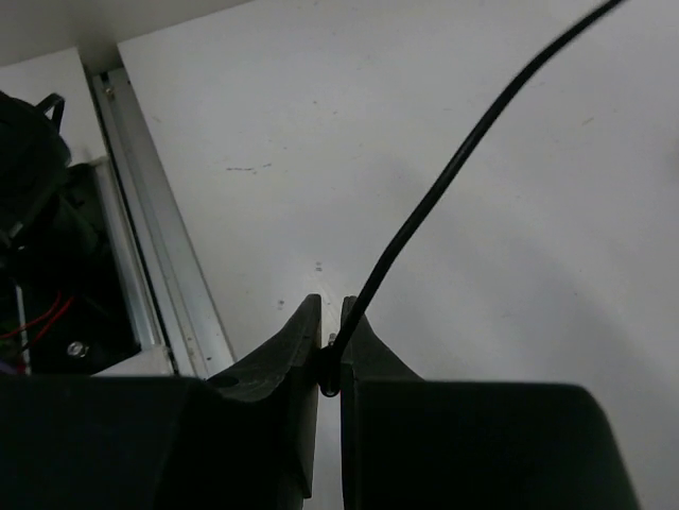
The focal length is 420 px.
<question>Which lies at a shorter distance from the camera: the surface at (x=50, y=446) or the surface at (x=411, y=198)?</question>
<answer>The surface at (x=50, y=446) is the nearer one.</answer>
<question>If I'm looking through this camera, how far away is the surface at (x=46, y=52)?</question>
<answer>Looks like 46.3 centimetres.</answer>
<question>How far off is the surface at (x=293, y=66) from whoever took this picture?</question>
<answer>45.1 centimetres from the camera.</answer>
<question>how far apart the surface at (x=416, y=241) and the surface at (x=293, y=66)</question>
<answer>It's about 25.3 centimetres.</answer>
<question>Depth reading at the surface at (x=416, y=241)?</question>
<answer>33.3 centimetres from the camera.</answer>
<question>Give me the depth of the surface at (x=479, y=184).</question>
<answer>It's roughly 36.0 centimetres from the lens.</answer>
